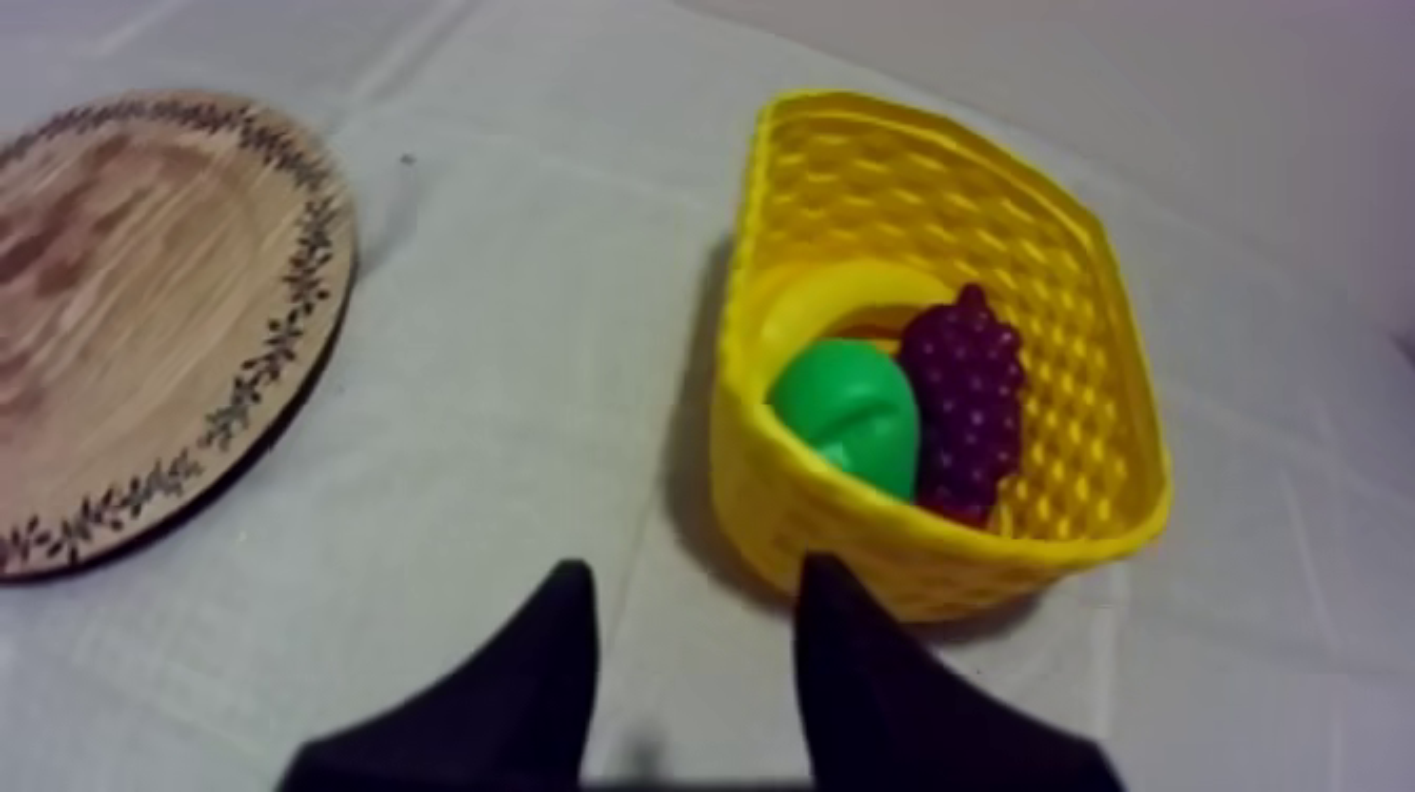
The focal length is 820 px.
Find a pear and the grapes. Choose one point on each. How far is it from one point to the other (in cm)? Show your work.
Pear: at (847, 411), depth ~ 31.2 cm
Grapes: at (969, 401), depth ~ 34.8 cm
Difference across the image ~ 6.0 cm
Depth difference = 34.8 - 31.2 = 3.6 cm
Distance = sqrt(difference across the image**2 + depth difference**2) = sqrt(6.0**2 + 3.6**2) = 7.0 cm
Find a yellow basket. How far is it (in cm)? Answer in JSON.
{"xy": [845, 525], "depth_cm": 24.4}
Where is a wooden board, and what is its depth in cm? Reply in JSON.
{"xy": [127, 317], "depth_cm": 30.1}
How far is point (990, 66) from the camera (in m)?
0.555
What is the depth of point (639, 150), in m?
0.448
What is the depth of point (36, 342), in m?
0.279
